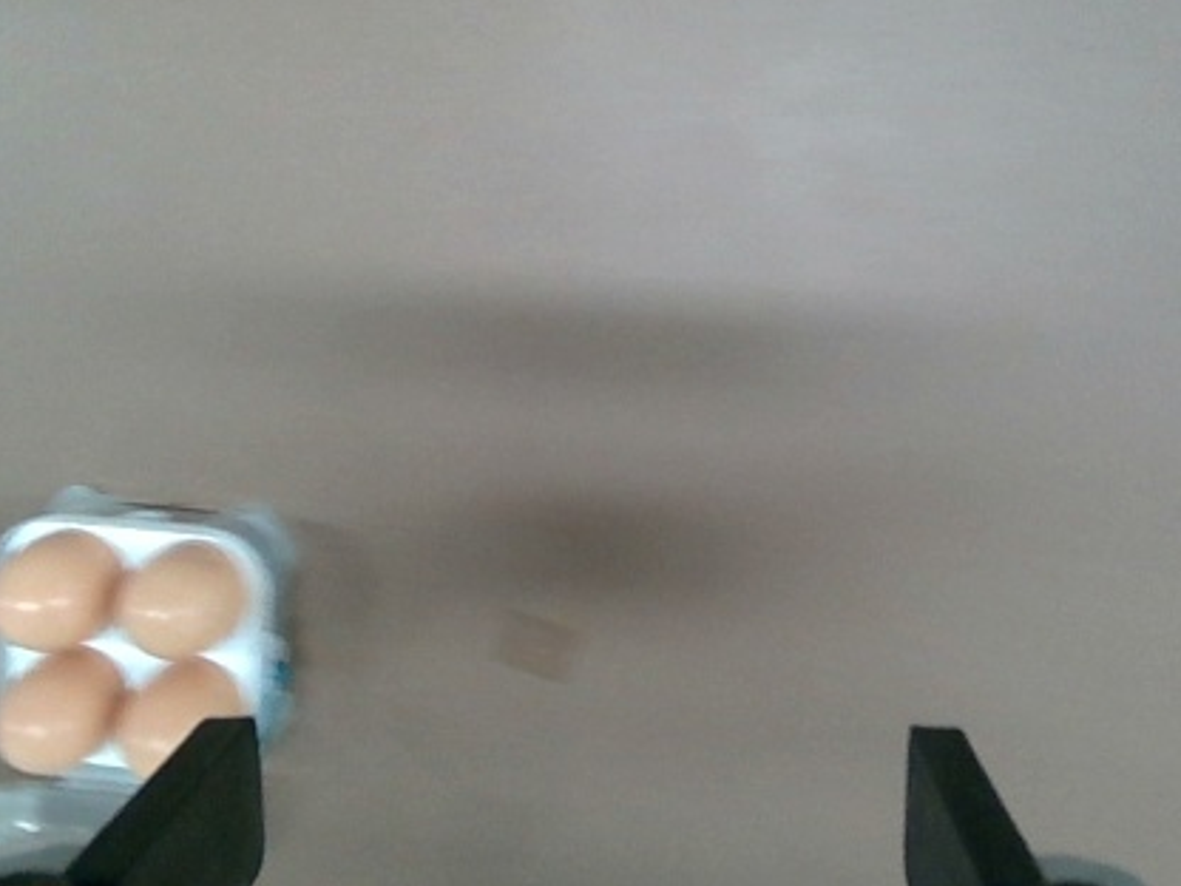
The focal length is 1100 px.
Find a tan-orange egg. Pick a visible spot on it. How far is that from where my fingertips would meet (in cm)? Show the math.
Where the fingertips would meet: at (593, 748), depth ≈ 16.4 cm
Tan-orange egg: at (183, 606), depth ≈ 39.0 cm
Ahead = object depth − fingertip depth = 39.0 − 16.4 = 22.6 cm
Right of the fingertips ≈ -16.1 cm
Down from the fingertips ≈ 3.2 cm
Distance = √(ahead² + right² + down²) = √(22.6² + (-16.1)² + 3.2²) = 27.9 cm
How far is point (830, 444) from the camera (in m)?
0.417
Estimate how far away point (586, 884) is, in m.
0.442
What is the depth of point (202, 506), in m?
0.431
